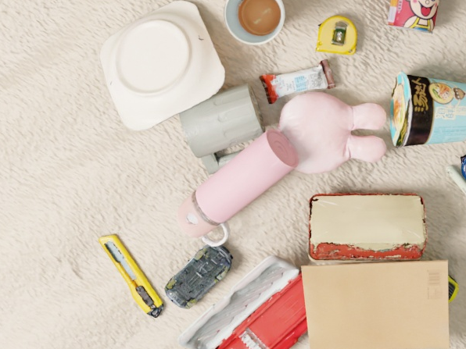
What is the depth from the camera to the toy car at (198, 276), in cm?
108.1
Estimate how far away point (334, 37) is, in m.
1.012
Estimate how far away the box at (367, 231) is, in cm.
103.1
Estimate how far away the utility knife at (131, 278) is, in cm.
108.9
